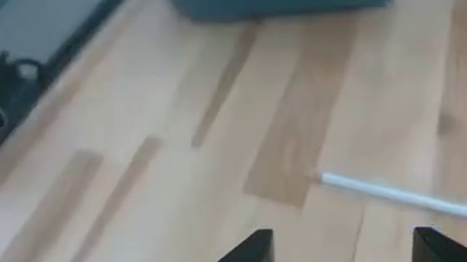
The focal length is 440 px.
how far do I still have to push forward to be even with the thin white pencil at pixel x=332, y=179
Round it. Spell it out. Twenty-two centimetres
